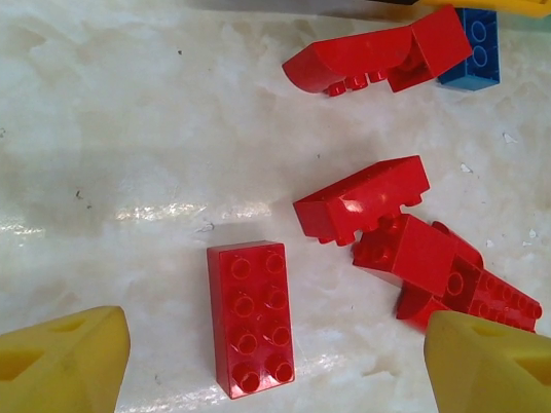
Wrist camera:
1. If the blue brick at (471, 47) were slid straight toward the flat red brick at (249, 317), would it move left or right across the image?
left
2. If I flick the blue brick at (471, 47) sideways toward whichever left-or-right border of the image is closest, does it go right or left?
right
